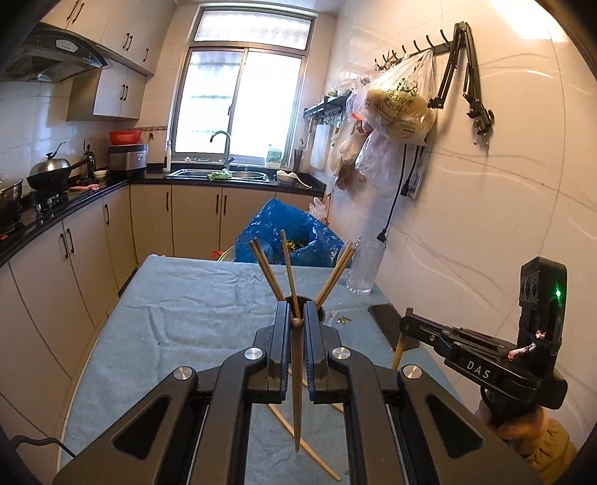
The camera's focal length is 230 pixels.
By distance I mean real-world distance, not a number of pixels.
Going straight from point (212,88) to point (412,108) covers 192.6 centimetres.
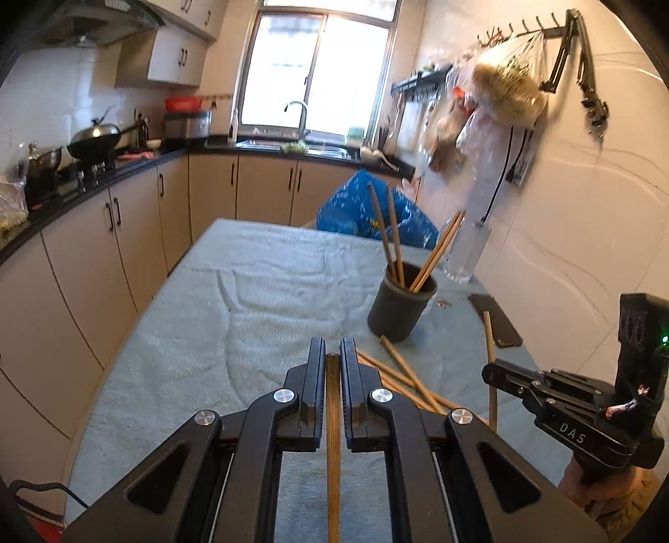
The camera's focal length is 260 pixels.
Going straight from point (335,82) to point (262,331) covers 207.8 centimetres.
